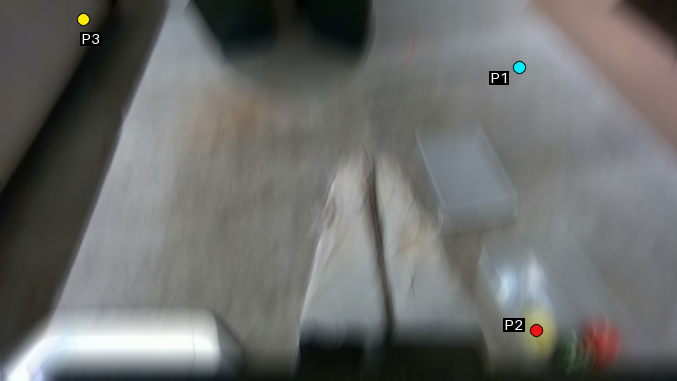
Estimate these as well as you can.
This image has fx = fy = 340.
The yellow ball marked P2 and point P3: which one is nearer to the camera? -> the yellow ball marked P2
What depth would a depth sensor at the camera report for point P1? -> around 112.8 cm
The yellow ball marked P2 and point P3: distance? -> around 160.5 cm
